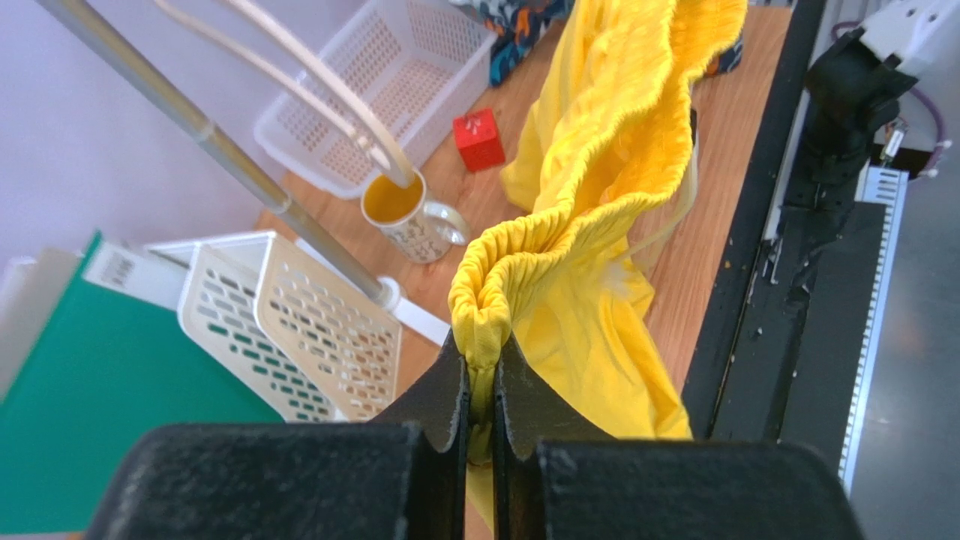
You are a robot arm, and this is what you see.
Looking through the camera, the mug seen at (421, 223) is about 61.2 centimetres away.
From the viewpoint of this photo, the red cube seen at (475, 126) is 69.3 centimetres away.
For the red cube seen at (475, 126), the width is 6.0 centimetres.
